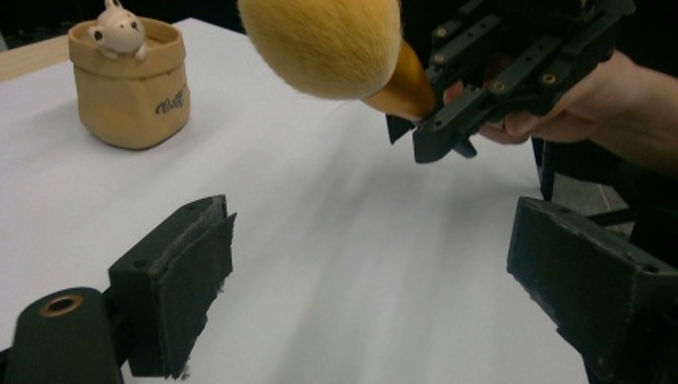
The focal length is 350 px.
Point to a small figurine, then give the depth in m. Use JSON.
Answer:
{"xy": [120, 36], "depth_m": 0.218}

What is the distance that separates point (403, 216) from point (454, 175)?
0.298ft

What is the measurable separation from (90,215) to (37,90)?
17.5 centimetres

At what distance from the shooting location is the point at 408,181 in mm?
314

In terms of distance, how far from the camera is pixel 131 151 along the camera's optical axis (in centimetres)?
27.5

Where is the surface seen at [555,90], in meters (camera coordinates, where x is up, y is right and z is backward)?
(0.047, 0.101, -0.160)

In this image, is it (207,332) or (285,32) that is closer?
(285,32)

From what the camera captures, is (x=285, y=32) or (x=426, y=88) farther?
(x=426, y=88)

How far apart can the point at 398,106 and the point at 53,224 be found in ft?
0.726

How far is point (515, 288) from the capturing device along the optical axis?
24.7 cm

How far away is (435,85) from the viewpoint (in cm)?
18.3

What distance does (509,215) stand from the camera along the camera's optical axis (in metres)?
0.308

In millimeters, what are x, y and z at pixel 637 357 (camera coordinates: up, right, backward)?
(-32, 57, -66)

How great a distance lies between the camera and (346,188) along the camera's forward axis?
0.292m

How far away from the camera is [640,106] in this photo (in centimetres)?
23.1

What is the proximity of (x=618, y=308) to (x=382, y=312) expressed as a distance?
15.9 centimetres

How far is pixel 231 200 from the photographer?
257mm

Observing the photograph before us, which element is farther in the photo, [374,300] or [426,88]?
[374,300]
